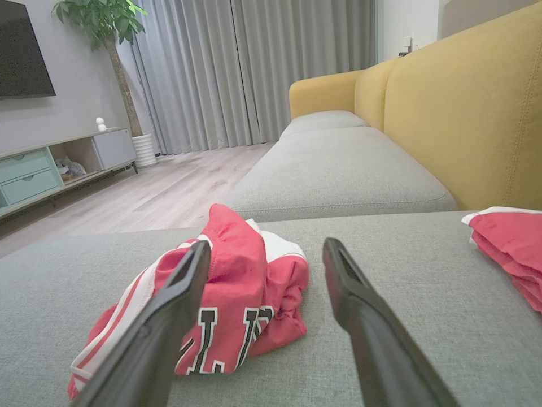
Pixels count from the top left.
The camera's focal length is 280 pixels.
1. how far between the garment seen at 223,305 and the point at 508,267
I need it in cm. Round it. Don't use digits.
Twenty-six centimetres.
2. Which is more close to camera, the point at 508,267 or the garment seen at 223,305?
The garment seen at 223,305.
3. When you look at this photo, can you tell me which of the two, the point at 311,21 or the point at 334,161, is positioned farther away from the camera that took it?
The point at 311,21.
4. Find the depth of the point at 7,75. I need it in cm. Round it. Don't use digits.
Two hundred four centimetres.
5. Which is the more distant of the point at 451,103 and the point at 84,174?
The point at 84,174.
6. From this vantage point, how far off is the point at 218,87? I need it in cm. Round it. Don't use digits.
Three hundred sixty-five centimetres.
